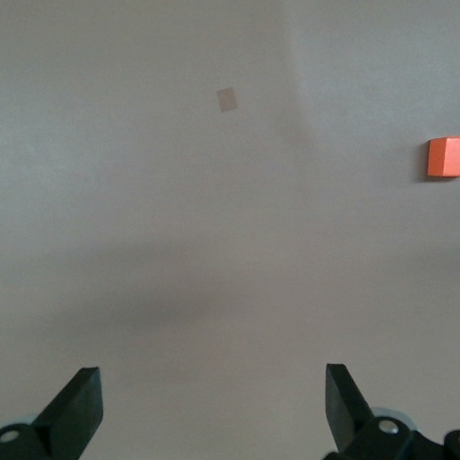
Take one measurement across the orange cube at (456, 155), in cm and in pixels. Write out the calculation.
Physical span: about 4.9 cm
Edges: (456, 136), (456, 176)
Apparent span = 176 - 136 = 40 px
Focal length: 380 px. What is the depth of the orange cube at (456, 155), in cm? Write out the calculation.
Depth = focal length * physical span / apparent span = 380 * 4.9 / 40 = 46.6 cm
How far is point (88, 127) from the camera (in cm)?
54.2
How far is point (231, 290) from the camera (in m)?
0.572
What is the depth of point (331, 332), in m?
0.575
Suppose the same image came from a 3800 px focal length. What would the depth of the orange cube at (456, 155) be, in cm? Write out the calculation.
Depth = focal length * physical span / apparent span = 3800 * 4.9 / 40 = 465.5 cm
